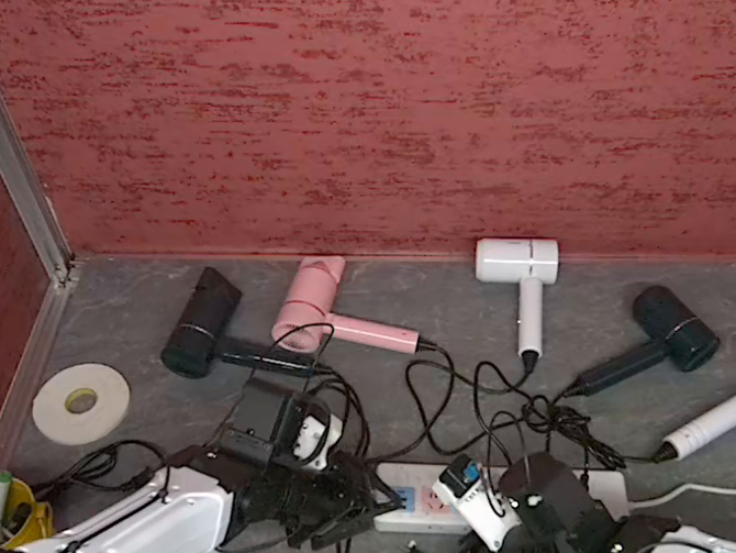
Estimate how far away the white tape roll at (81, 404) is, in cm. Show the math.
Edges: (35, 404), (127, 404)
Physical size: about 12.2 cm
Size in the image = 127 - 35 = 92 px
Focal length: about 800 px
Distance from the camera = focal length * physical size / size in the image = 800 * 12.2 / 92 = 106.1 cm
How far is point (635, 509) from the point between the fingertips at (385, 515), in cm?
30.9
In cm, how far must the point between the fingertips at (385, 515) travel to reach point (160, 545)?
34.8
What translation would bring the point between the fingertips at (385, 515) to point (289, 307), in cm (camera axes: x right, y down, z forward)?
-13.9, -23.6, 23.3
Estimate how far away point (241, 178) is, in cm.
114.9
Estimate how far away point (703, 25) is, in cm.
96.1
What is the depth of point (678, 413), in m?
1.061
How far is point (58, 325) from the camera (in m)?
1.173
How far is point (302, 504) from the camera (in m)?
0.765
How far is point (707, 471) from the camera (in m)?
1.008
